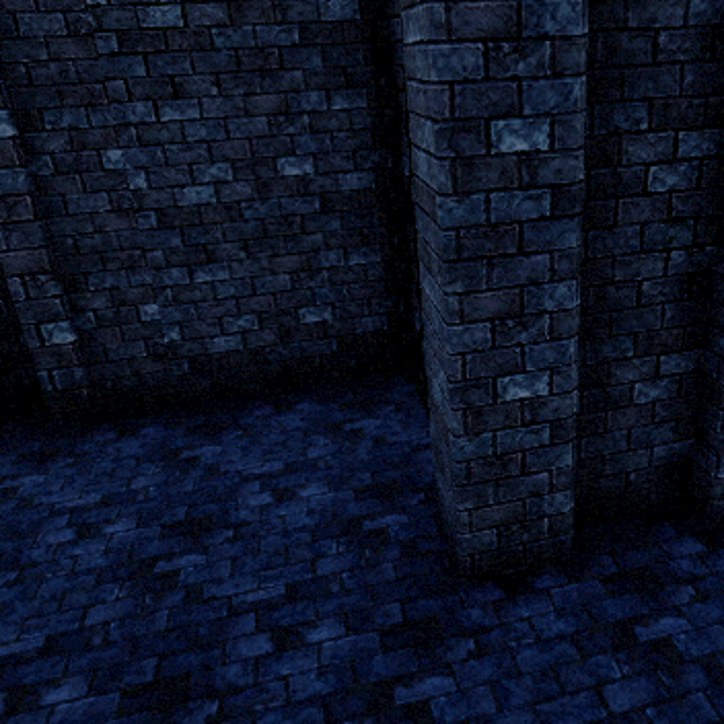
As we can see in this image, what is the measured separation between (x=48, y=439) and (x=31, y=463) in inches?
16.8

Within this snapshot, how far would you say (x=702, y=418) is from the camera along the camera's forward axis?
449cm

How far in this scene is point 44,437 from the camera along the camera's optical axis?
708 centimetres

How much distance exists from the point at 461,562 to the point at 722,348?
2.27m

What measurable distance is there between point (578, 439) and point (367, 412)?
268 cm

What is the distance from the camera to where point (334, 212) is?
666 centimetres

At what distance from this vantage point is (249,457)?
6.28m

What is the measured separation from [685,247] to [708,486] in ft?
5.90

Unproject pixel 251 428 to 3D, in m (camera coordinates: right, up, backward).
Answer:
(-1.02, -0.63, -6.74)

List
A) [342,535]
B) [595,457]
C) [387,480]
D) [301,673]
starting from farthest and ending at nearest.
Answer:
[387,480], [342,535], [595,457], [301,673]

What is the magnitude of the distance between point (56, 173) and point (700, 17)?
5.43 m

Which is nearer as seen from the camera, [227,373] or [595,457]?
[595,457]

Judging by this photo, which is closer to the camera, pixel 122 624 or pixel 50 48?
pixel 122 624

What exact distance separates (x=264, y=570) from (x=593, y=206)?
3373 mm

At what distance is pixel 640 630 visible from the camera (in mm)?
3967

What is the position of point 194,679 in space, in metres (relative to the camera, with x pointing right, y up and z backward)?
(-0.94, -1.85, -4.20)

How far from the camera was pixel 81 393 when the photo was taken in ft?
23.4

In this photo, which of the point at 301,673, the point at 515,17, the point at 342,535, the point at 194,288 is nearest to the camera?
the point at 515,17

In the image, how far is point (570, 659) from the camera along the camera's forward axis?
12.7 feet

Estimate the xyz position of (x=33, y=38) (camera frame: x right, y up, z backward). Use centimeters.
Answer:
(-269, 273, -579)

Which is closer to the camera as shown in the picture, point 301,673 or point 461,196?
point 461,196

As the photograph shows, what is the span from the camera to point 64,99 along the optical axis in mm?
6011

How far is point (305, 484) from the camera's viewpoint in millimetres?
5797
